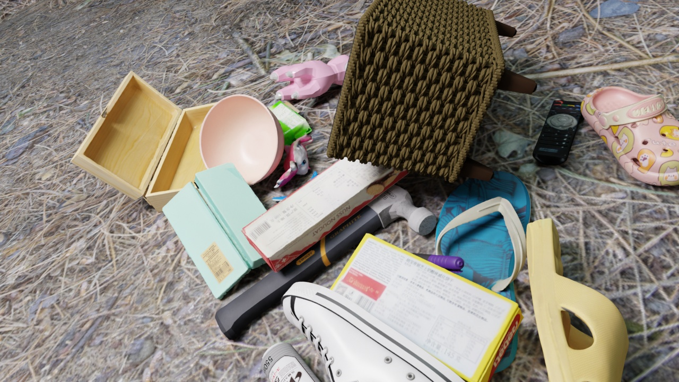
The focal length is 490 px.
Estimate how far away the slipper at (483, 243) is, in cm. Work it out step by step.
Edges: (507, 171), (507, 298)
Physical span across the view ~ 15.4 cm
Apparent span = 298 - 171 = 127 px
Depth = focal length * physical span / apparent span = 490 * 15.4 / 127 = 59.4 cm
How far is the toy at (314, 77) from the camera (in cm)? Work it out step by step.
Edges: (269, 76), (347, 62)
Physical span across the view ~ 15.5 cm
Apparent span = sqrt((347 - 269)**2 + (76 - 62)**2) = 79 px
Depth = focal length * physical span / apparent span = 490 * 15.5 / 79 = 96.1 cm
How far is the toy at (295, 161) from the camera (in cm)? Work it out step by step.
Edges: (308, 134), (274, 188)
Physical span across the view ~ 10.7 cm
Apparent span = sqrt((308 - 274)**2 + (188 - 134)**2) = 64 px
Depth = focal length * physical span / apparent span = 490 * 10.7 / 64 = 81.9 cm
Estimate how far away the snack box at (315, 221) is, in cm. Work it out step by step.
Edges: (271, 269), (407, 170)
Physical span across the view ~ 23.6 cm
Apparent span = sqrt((407 - 271)**2 + (269 - 170)**2) = 168 px
Depth = focal length * physical span / apparent span = 490 * 23.6 / 168 = 68.8 cm
